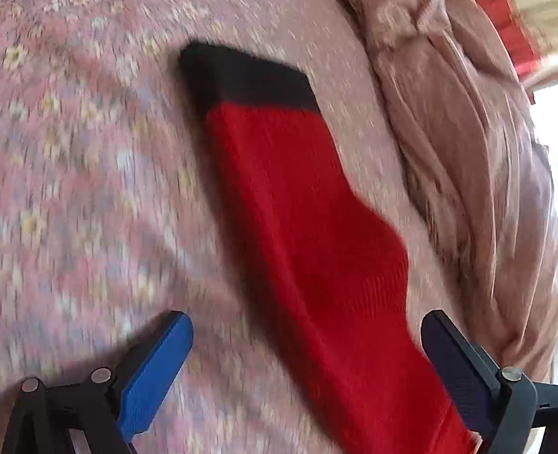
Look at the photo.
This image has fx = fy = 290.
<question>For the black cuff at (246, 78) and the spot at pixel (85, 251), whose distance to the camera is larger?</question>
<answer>the black cuff at (246, 78)</answer>
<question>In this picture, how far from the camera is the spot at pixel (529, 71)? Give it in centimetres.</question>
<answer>133.2 cm</answer>
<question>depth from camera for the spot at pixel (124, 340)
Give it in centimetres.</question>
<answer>7.7 cm</answer>
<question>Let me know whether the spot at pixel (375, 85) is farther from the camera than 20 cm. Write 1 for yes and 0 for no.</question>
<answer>1</answer>
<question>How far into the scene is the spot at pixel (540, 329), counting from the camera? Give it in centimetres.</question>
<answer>33.9 cm</answer>
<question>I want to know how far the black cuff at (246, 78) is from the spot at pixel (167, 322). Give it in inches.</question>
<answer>4.3 in</answer>
